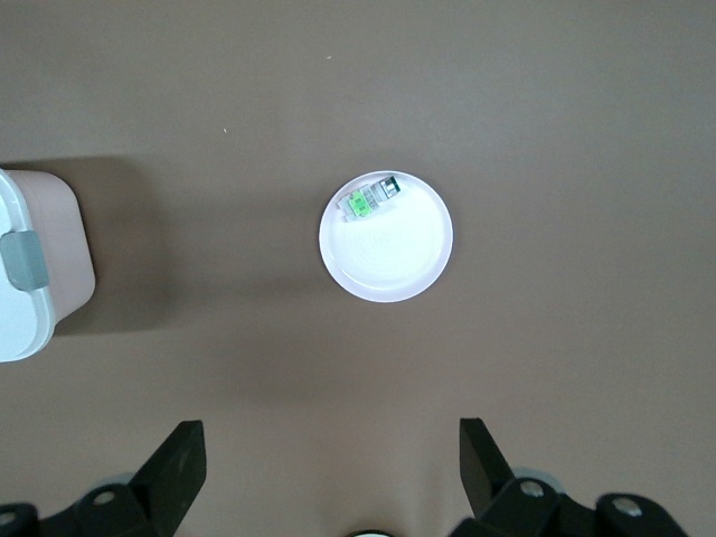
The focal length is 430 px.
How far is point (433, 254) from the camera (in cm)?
62.0
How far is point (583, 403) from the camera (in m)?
0.682
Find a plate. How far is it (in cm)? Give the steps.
Location: (388, 256)
Edge pixels: (327, 266), (445, 207)
Apparent span = √((445 - 327)² + (266 - 207)²) = 132 px
Real span ≈ 18.4 cm
Depth = focal length · real span / apparent span = 430 · 18.4 / 132 = 59.9 cm
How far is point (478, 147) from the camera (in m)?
0.586
